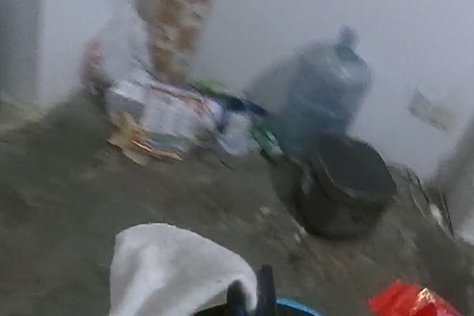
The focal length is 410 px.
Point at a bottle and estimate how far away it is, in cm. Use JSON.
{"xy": [333, 78], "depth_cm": 126.1}
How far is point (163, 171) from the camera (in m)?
1.199
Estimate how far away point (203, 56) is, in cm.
158.1
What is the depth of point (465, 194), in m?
1.398
